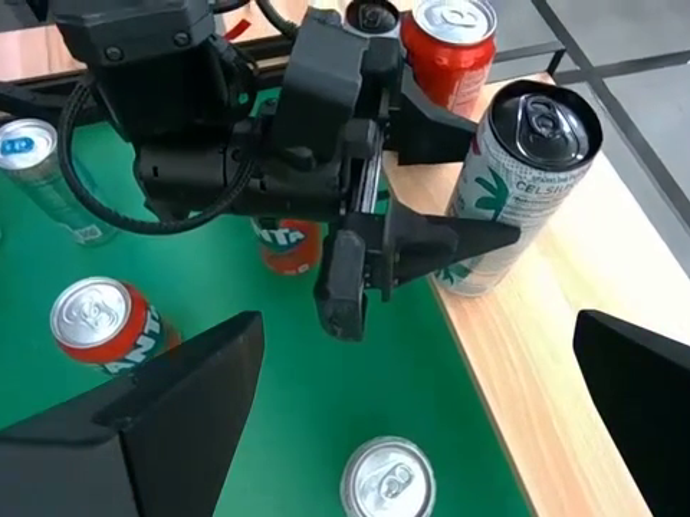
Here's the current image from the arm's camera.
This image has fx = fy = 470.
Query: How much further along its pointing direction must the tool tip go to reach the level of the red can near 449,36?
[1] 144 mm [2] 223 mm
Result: [2] 223 mm
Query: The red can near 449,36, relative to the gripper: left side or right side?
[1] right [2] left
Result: [1] right
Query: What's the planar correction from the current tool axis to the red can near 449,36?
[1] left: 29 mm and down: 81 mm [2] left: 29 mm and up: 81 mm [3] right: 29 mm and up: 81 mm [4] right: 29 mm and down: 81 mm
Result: [3] right: 29 mm and up: 81 mm
